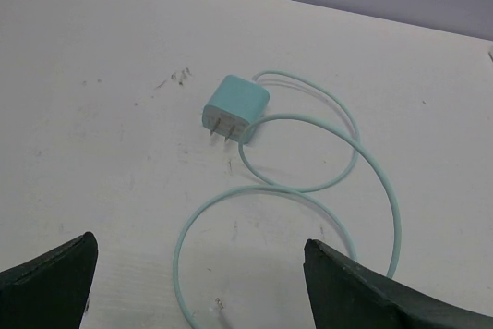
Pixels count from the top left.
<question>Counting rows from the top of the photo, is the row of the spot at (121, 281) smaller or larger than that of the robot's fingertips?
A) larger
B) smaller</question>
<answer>A</answer>
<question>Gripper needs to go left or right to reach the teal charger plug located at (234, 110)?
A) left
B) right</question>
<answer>B</answer>
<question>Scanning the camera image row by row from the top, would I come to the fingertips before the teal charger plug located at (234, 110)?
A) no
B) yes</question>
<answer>A</answer>
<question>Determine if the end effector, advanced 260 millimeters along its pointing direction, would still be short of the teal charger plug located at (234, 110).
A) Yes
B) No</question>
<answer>B</answer>
